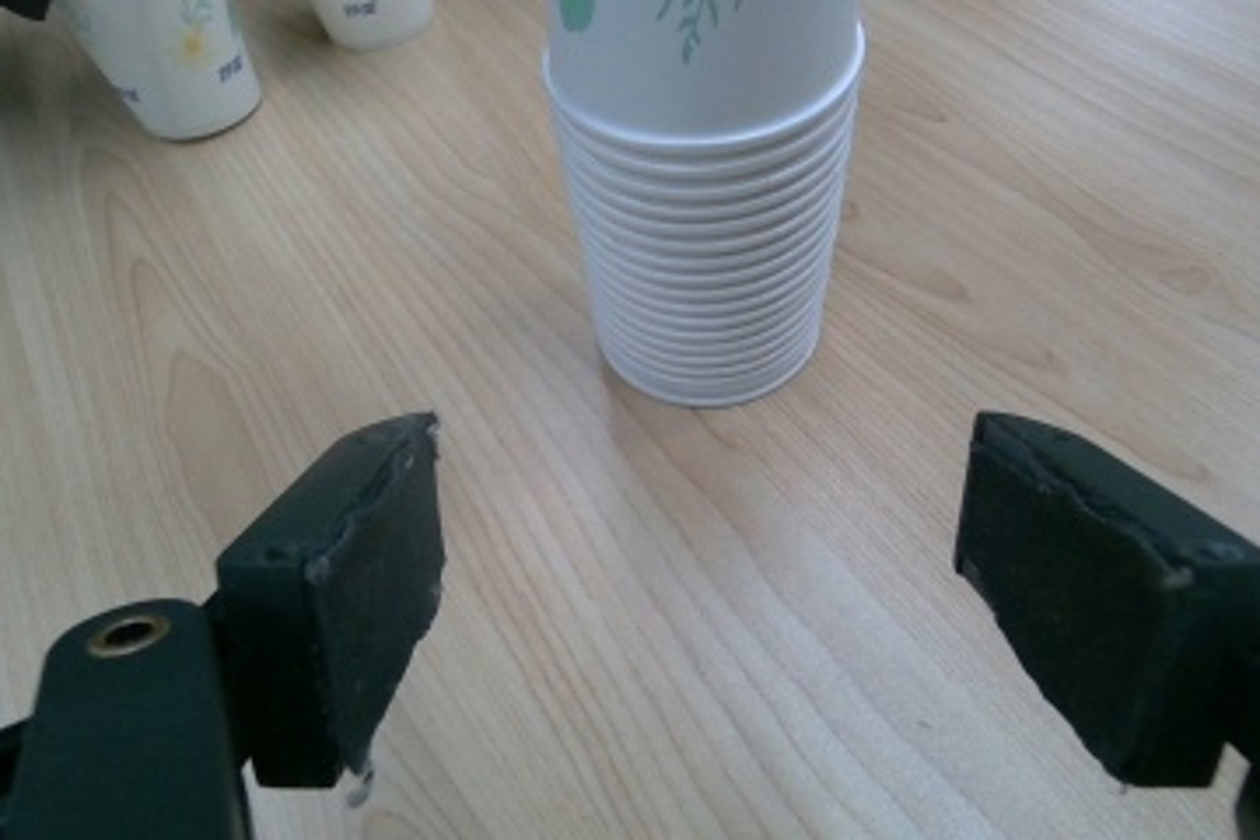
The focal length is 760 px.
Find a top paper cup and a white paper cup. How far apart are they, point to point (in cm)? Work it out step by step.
Top paper cup: pixel (673, 68), depth ~ 14.2 cm
White paper cup: pixel (162, 43), depth ~ 30.0 cm
Gap in the image plane ~ 21.3 cm
Depth gap = 30.0 - 14.2 = 15.8 cm
Straight-line distance = sqrt(gap in the image plane**2 + depth gap**2) = sqrt(21.3**2 + 15.8**2) = 26.5 cm
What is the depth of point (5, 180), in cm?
32.9
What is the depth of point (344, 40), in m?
0.355
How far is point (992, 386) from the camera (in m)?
0.227
